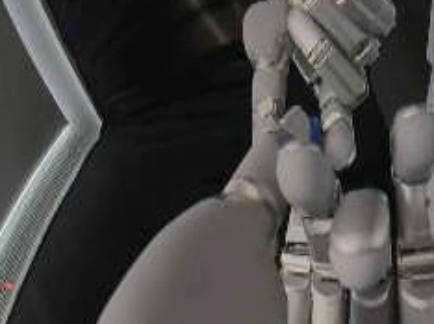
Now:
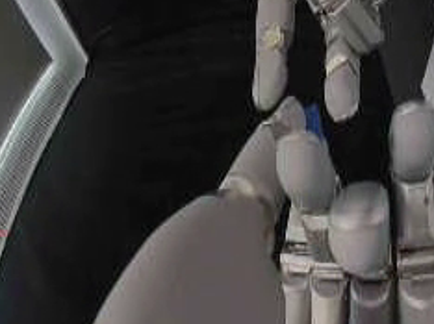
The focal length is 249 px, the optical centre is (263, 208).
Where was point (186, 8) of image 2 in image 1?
[195, 76]
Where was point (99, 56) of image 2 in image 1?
[112, 120]
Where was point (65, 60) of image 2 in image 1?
[80, 122]
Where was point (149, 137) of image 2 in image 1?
[161, 201]
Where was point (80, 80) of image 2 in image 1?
[94, 143]
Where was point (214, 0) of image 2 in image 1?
[221, 69]
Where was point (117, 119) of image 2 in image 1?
[130, 182]
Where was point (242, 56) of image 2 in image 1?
[249, 121]
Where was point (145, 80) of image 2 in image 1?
[157, 145]
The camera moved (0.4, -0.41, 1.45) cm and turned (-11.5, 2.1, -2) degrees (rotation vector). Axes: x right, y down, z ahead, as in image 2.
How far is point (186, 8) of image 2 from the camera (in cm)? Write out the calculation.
Match in image 1: (195, 76)
Lens distortion: too large to triangulate
Depth ~ 95.1 cm
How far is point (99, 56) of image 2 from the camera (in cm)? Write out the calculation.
Match in image 1: (112, 120)
Lens distortion: too large to triangulate
Depth ~ 118.9 cm
